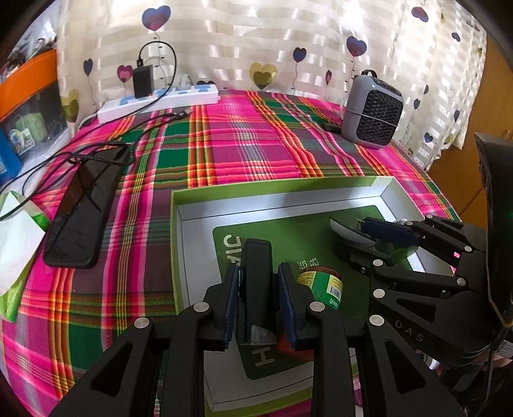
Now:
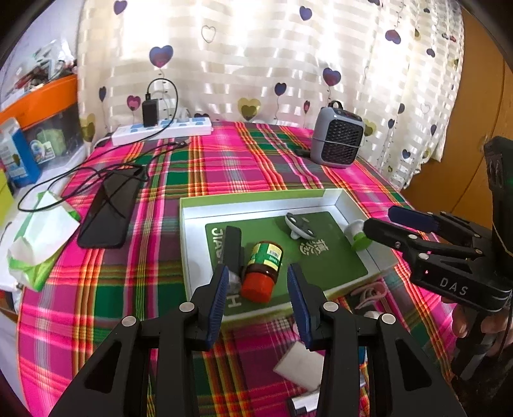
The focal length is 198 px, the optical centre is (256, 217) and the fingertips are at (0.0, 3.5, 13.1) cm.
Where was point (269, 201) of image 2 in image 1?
[303, 192]
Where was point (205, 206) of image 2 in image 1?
[211, 201]
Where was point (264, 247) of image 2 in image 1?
[321, 280]
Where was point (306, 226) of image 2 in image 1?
[361, 228]
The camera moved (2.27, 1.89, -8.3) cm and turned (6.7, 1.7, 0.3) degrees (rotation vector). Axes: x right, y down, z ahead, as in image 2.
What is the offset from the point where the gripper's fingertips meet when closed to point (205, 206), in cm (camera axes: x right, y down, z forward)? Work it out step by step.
Same point in image 1: (211, 201)
Lens distortion: small
Without the rotation = (211, 201) rotated by (-6.7, -1.7, -0.3) degrees = (205, 224)
Disparity in y = 224 - 206 = 18 px
Pixels from centre = 224 - 217 = 7 px
Depth = (focal length * move down - pixels from centre * move ahead) / disparity = (198 * 1.89 - 7 * (-8.3)) / 18 = (374.22 - (-58.1)) / 18 = 432.32 / 18 = 24.0 cm
Right of the camera = (x - centre x) * depth / focal length = (205 - 256) * 24.0 / 198 = -6.2 cm
Down from the camera = (y - centre y) * depth / focal length = (206 - 217) * 24.0 / 198 = -1.3 cm
Offset = (right, down, depth) - fingertips = (-6.2, -1.3, 24.0) - (0.0, 3.5, 13.1) = (-6.2, -4.8, 10.9) cm
Between the fingers? no
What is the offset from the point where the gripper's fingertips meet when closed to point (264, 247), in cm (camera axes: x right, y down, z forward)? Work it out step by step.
Same point in image 1: (321, 280)
Lens distortion: small
Without the rotation = (321, 280) rotated by (-6.7, -1.7, -0.3) degrees = (318, 306)
Disparity in y = 306 - 247 = 59 px
Pixels from centre = 306 - 217 = 89 px
Depth = (focal length * move down - pixels from centre * move ahead) / disparity = (198 * 1.89 - 89 * (-8.3)) / 59 = (374.22 - (-738.7)) / 59 = 1112.92 / 59 = 18.9 cm
Right of the camera = (x - centre x) * depth / focal length = (264 - 256) * 18.9 / 198 = 0.8 cm
Down from the camera = (y - centre y) * depth / focal length = (247 - 217) * 18.9 / 198 = 2.9 cm
Offset = (right, down, depth) - fingertips = (0.8, 2.9, 18.9) - (0.0, 3.5, 13.1) = (0.8, -0.6, 5.8) cm
Between the fingers? no
